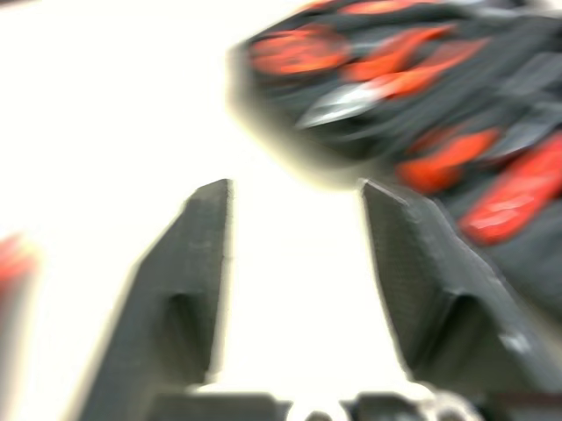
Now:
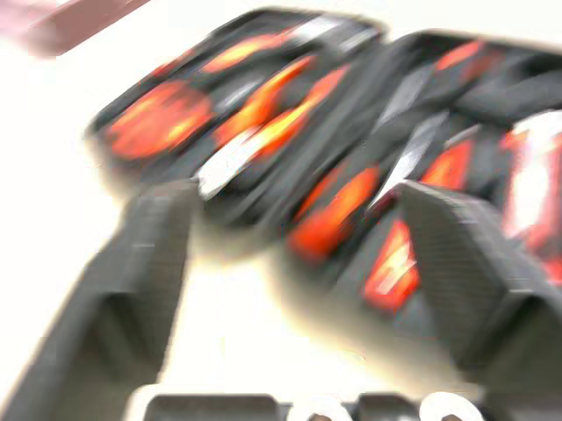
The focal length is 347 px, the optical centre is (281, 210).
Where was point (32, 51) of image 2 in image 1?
out of view
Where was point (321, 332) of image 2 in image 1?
hidden
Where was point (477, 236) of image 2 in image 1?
on the gripper
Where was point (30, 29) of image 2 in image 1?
out of view
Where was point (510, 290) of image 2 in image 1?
on the gripper
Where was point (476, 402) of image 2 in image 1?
on the gripper
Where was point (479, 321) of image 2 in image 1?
on the gripper
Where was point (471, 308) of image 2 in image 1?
on the gripper
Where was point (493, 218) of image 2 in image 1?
on the gripper
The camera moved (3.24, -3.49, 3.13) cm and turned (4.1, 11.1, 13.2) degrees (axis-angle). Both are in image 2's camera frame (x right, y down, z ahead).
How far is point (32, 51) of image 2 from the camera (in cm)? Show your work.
In image 1: out of view, so can't triangulate
Depth ~ 44.6 cm
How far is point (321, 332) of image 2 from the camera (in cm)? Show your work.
In image 1: hidden, so can't triangulate
Depth ~ 16.6 cm
